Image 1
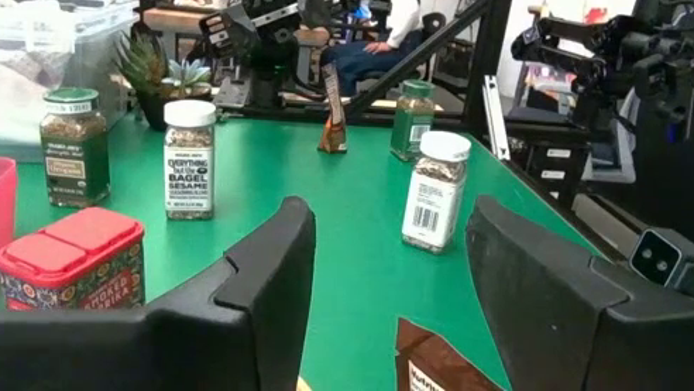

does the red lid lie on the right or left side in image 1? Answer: left
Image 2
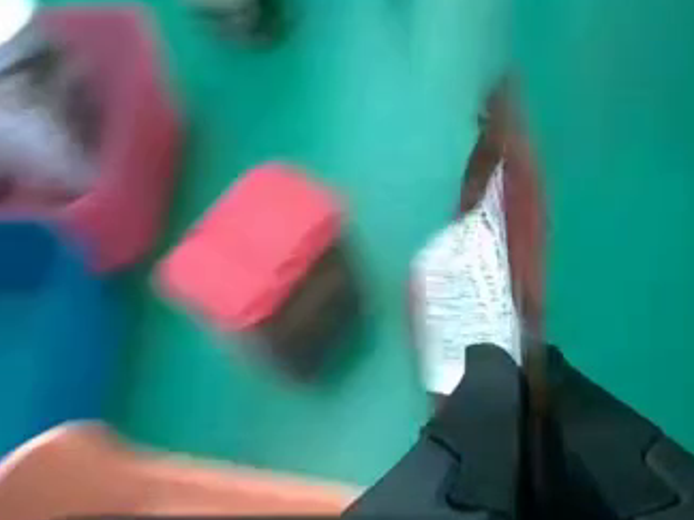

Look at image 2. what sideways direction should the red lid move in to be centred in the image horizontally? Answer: right
